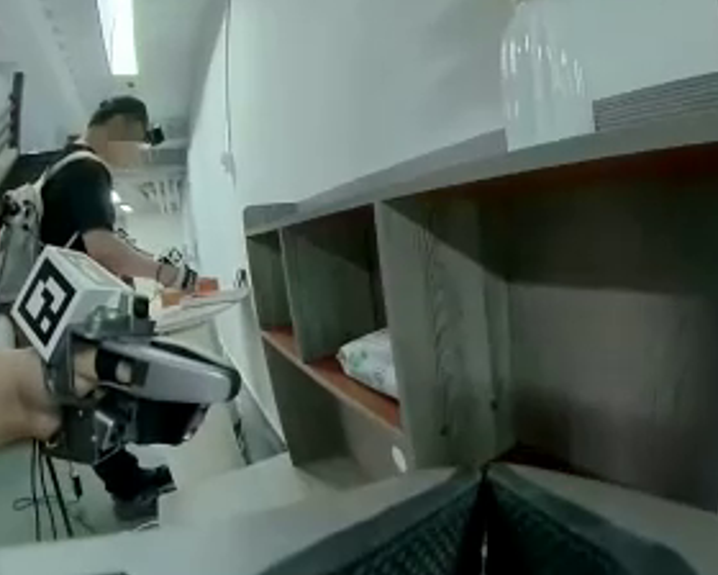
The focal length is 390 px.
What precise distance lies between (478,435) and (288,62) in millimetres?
919

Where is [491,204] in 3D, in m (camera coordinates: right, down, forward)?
(0.120, -0.078, 0.339)

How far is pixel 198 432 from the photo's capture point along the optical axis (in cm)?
146.3

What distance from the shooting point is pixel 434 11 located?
0.393 metres

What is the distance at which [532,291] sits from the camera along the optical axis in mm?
331

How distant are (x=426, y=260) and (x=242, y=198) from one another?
1.403 metres

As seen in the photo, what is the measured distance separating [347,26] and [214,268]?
2562mm

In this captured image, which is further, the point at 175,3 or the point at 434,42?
the point at 175,3

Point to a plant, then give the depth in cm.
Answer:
[539,70], 20.2 cm

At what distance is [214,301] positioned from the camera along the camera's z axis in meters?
1.580

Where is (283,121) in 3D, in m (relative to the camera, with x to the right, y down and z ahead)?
(-0.204, -0.410, 0.962)

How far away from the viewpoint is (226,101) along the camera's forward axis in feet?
5.734

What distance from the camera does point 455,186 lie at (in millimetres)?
218

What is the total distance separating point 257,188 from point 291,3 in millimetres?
591

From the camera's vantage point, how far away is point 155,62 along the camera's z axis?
3.151 metres

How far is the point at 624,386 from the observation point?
25.6 cm

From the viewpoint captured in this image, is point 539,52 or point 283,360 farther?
point 283,360

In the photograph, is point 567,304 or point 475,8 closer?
point 567,304
